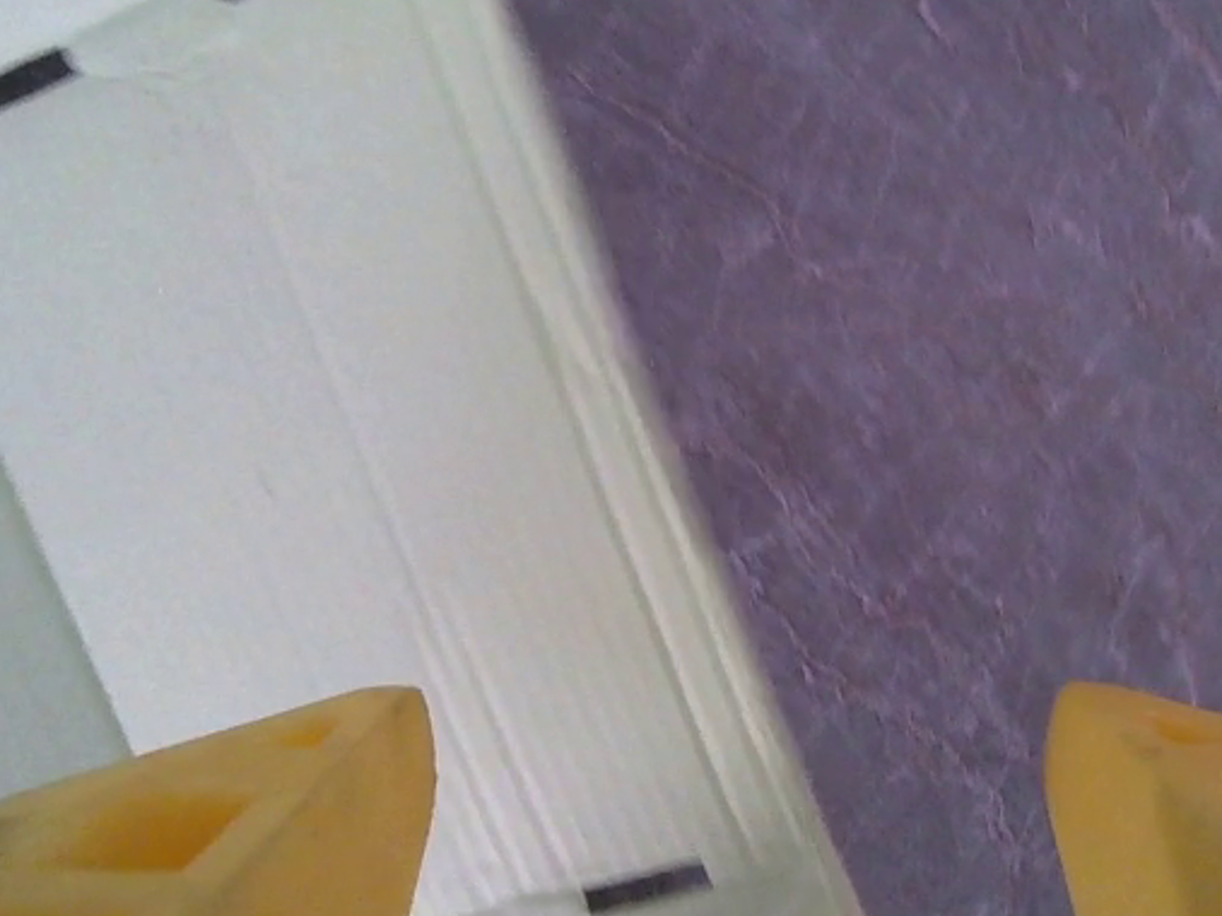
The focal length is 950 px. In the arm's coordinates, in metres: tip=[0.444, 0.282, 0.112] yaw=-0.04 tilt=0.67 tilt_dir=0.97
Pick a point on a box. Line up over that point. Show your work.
Box: at (307, 437)
Where the gripper would land: (554, 609)
Offset right in the picture: about -0.043 m
Offset up in the picture: about 0.030 m
Picture right, in the arm's axes = (cos(yaw), sin(yaw)) = (cos(-0.04), sin(-0.04)) = (0.999, -0.040)
Picture up, in the arm's axes = (-sin(yaw), cos(yaw)) = (0.040, 0.999)
Move = offset right * picture right + offset up * picture up = -0.043 * (0.999, -0.040) + 0.030 * (0.040, 0.999) = (-0.042, 0.032) m
New position = tip + move = (0.444, 0.282) + (-0.042, 0.032) = (0.402, 0.314) m
Distance to move = sqrt((-0.042)^2 + 0.032^2) = 0.053 m
Already lined up (within 0.02 m)? 0.053 >= 0.02, so no
